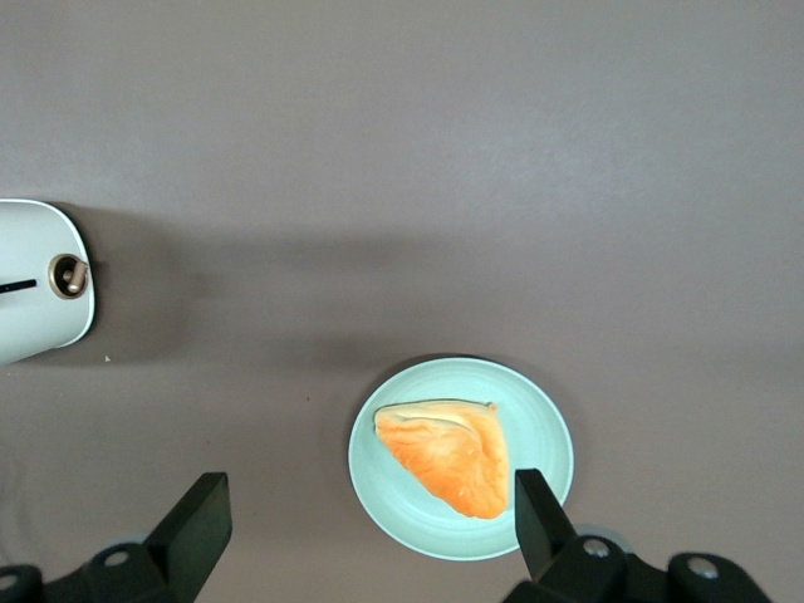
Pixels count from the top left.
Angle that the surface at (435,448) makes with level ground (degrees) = 20
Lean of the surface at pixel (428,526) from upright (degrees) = 75
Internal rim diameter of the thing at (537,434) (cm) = 19.0
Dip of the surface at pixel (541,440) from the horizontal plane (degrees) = 9
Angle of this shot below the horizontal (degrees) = 78
